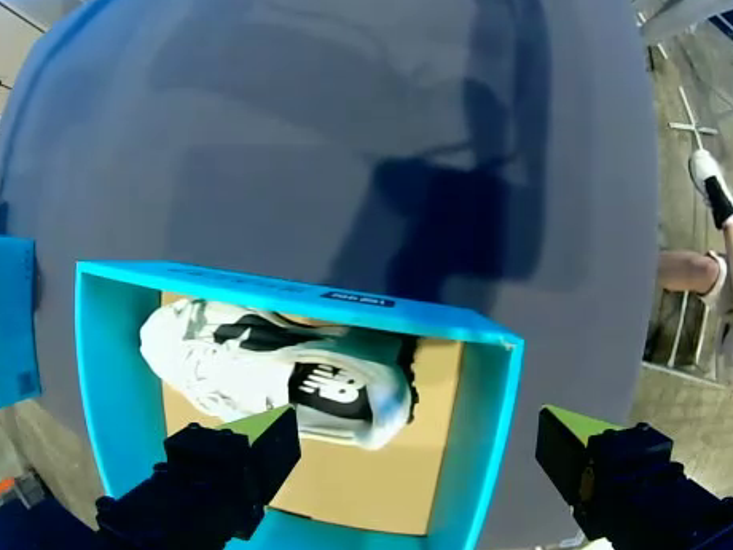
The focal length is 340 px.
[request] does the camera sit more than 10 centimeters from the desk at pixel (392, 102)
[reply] Yes
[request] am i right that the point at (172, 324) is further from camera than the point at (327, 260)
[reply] No
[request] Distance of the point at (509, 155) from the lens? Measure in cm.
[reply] The depth is 32.2 centimeters.
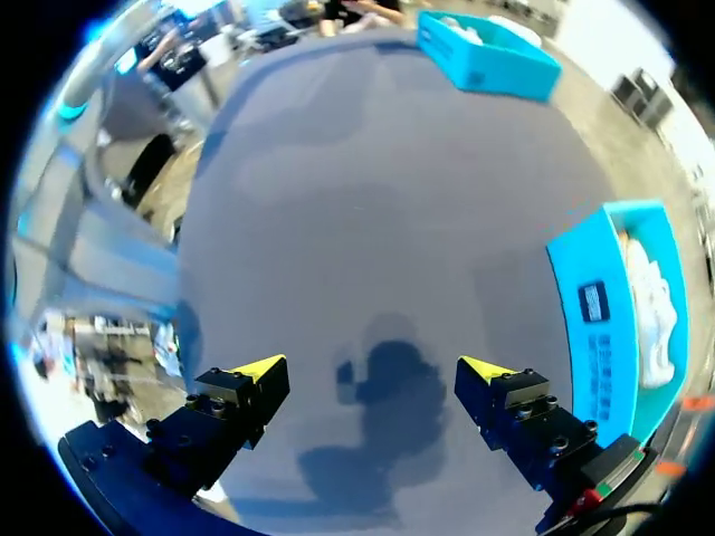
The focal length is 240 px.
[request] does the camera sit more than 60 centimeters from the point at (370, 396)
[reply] No
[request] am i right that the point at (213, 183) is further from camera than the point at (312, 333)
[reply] Yes
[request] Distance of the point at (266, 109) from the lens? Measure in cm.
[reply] The depth is 42.2 centimeters.
